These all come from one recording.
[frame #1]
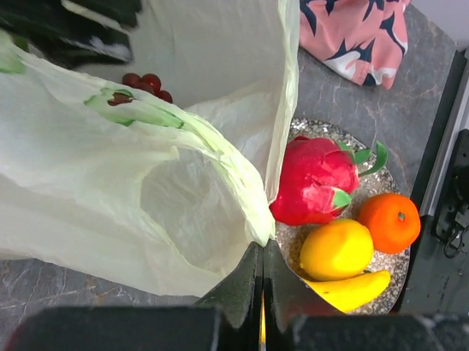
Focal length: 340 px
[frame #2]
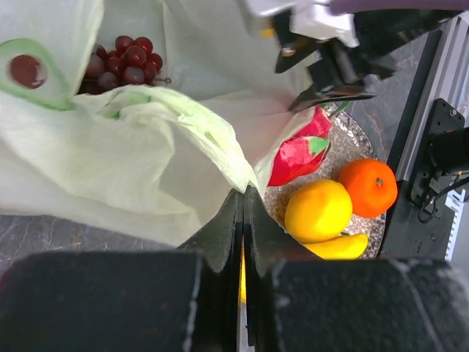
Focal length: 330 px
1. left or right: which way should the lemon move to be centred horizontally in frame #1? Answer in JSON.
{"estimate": "left"}
